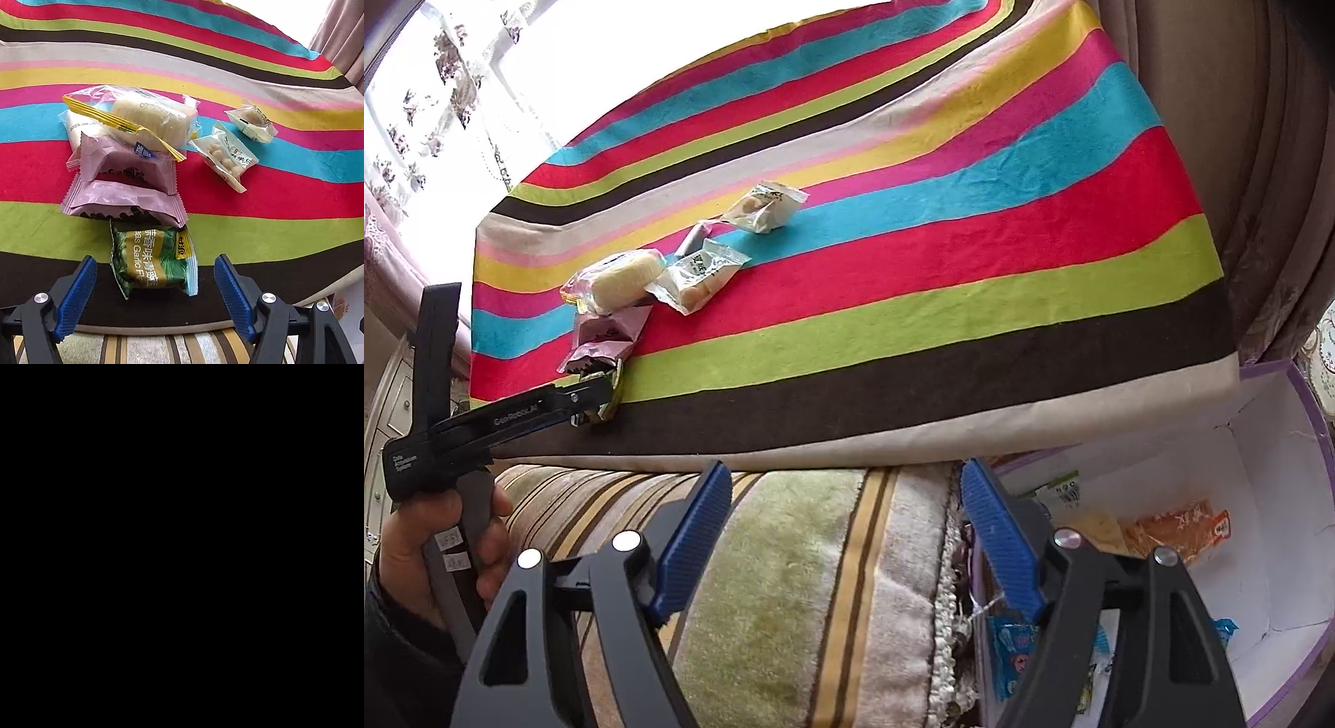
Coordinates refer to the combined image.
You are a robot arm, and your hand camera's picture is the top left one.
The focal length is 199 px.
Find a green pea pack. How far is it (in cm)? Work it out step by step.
Position in the image: (153, 261)
Endpoints: (153, 226), (155, 288)
Span in the image = sqrt((155 - 153)**2 + (288 - 226)**2) = 62 px
Actual span ~ 4.0 cm
Depth = focal length * actual span / span in the image = 199 * 4.0 / 62 = 12.8 cm
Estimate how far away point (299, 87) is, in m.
0.294
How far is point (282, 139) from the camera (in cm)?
25.3
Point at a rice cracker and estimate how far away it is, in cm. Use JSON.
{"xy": [146, 119], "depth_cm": 11.4}
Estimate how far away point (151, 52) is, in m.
0.272
